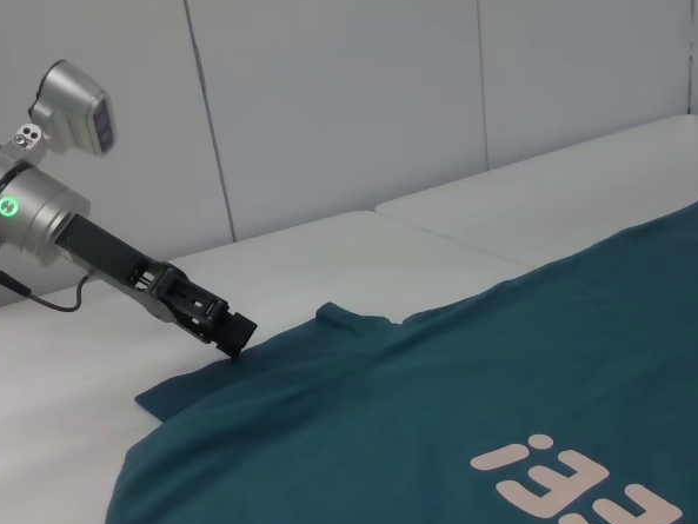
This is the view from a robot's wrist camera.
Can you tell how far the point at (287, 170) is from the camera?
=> 91.3 cm
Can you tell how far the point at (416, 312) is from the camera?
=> 61.1 cm
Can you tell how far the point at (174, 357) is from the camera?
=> 60.2 cm
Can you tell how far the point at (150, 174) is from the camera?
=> 84.2 cm
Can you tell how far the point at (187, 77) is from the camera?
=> 82.6 cm
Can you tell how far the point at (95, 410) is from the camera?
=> 53.5 cm
